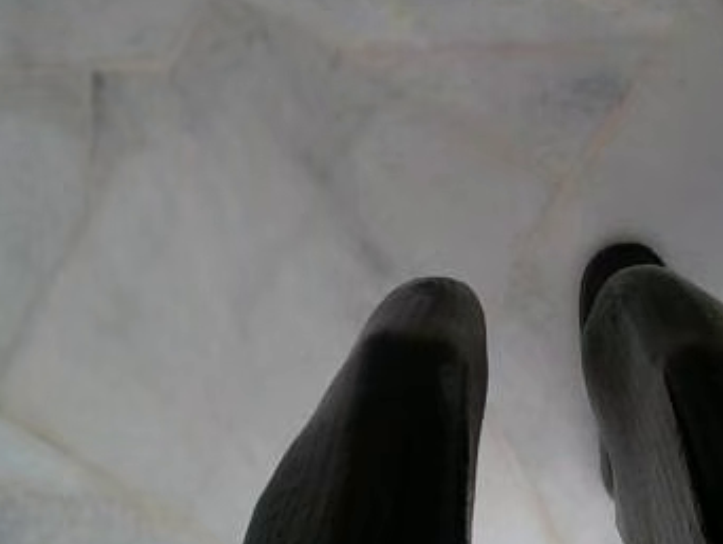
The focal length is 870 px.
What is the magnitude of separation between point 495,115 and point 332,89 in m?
0.131

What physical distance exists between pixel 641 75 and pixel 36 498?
595 millimetres

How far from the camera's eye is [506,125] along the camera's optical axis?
651 mm

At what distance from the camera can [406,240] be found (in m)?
0.673

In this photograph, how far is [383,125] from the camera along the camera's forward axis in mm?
675

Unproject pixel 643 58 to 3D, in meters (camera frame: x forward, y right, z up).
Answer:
(0.625, 0.214, 0.163)

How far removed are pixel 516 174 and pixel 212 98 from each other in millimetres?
253

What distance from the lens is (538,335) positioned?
0.651 m

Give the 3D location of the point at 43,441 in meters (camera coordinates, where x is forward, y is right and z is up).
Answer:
(0.745, -0.258, -0.138)

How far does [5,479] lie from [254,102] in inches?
14.69

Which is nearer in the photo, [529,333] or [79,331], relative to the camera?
[529,333]

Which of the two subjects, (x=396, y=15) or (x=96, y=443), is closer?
(x=396, y=15)

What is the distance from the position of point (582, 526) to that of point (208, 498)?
301mm

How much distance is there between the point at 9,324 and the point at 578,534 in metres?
0.491

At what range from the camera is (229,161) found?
27.77 inches

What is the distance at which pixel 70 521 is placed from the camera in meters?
0.743

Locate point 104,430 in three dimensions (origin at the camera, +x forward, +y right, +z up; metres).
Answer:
(0.735, -0.207, -0.129)

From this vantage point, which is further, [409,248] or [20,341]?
[20,341]

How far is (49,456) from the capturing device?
744 mm

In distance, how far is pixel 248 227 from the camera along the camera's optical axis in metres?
0.704

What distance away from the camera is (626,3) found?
62.6cm
